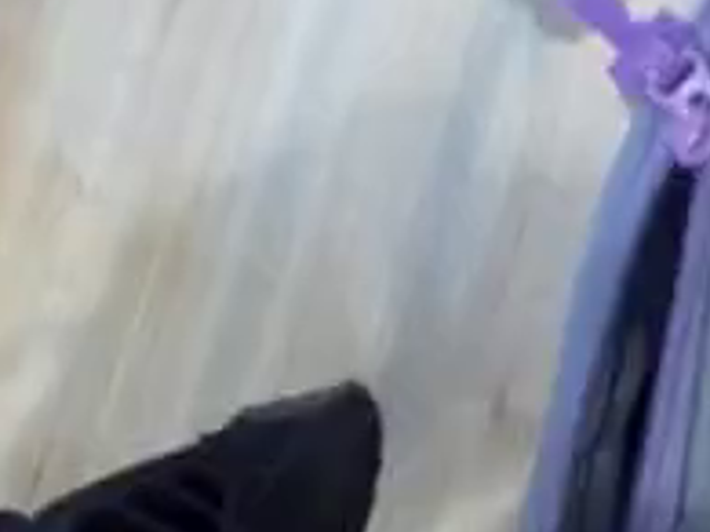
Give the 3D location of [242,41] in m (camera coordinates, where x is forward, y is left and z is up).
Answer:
(0.404, 0.030, 0.064)

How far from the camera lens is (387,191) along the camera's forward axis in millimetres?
382

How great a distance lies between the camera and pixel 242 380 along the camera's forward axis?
0.39 m

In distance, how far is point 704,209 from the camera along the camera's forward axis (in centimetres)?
24.9

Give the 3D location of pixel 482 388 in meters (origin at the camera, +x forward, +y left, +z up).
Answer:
(0.366, -0.035, -0.033)

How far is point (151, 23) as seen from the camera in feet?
1.36

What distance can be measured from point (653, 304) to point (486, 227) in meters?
0.12

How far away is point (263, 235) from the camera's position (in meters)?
0.40

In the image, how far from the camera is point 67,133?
421 millimetres

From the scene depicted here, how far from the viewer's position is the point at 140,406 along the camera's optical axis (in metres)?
0.40

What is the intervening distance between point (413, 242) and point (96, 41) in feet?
0.38

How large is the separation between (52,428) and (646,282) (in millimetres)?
217

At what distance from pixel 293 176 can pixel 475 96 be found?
0.187 ft

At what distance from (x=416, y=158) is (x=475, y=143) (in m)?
0.02

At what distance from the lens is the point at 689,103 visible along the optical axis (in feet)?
0.82

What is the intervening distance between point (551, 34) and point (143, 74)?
121 mm

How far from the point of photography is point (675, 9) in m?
0.36

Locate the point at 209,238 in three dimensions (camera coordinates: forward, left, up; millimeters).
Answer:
(401, 39, 8)
